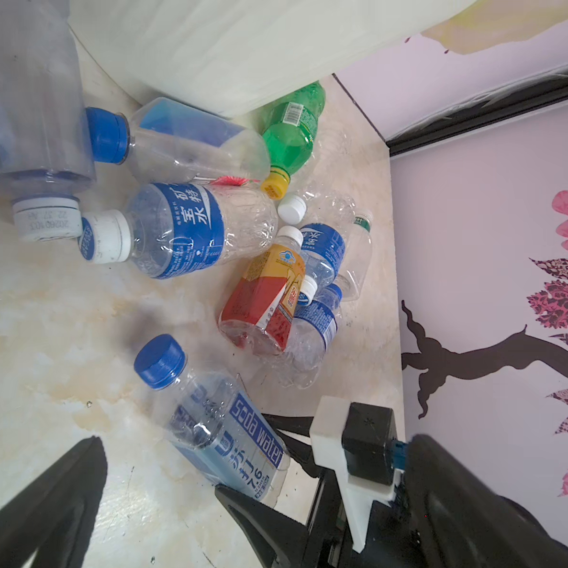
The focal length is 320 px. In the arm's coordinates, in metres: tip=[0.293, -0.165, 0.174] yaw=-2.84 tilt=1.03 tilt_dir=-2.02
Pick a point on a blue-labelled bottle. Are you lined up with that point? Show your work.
Blue-labelled bottle: at (182, 228)
Spot straight below the gripper: (51, 401)
Error right in the picture: about 0.043 m
Error up in the picture: about 0.102 m
Picture right, in the arm's axes = (cos(yaw), sin(yaw)) = (cos(-2.84), sin(-2.84)) = (-0.955, -0.297)
Picture up, in the arm's axes = (-sin(yaw), cos(yaw)) = (0.297, -0.955)
Move = error right * picture right + error up * picture up = 0.043 * (-0.955, -0.297) + 0.102 * (0.297, -0.955) = (-0.011, -0.110) m
Target = tip + move = (0.293, -0.165) + (-0.011, -0.110) = (0.282, -0.275) m
Length of the move = sqrt((-0.011)^2 + (-0.110)^2) = 0.111 m
Lined up (within 0.02 m)? 0.111 >= 0.02, so no
